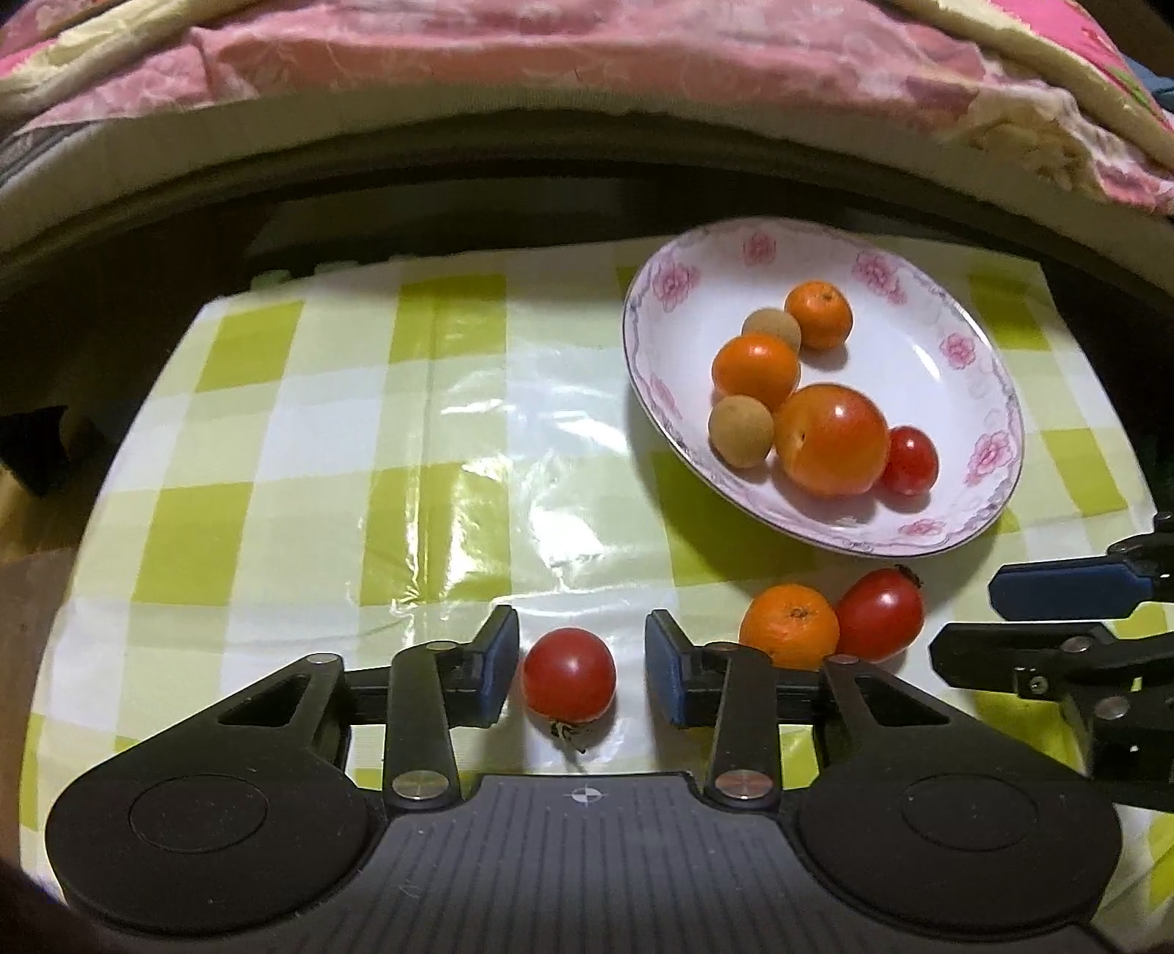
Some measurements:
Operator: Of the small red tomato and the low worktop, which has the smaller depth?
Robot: the small red tomato
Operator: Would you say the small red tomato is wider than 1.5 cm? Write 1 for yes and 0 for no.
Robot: 1
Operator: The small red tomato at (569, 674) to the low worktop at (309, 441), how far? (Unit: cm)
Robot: about 15.2 cm
